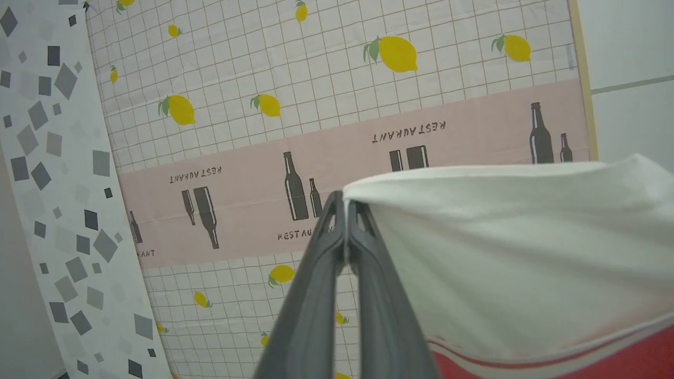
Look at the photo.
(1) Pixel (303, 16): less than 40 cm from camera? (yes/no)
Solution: no
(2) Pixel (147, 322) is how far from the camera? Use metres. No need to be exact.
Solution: 0.64 m
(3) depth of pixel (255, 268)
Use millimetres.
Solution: 632 mm
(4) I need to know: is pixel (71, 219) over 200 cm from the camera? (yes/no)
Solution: no
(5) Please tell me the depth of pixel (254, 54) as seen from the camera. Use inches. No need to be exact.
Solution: 23 in
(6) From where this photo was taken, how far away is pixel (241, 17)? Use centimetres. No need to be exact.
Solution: 55 cm
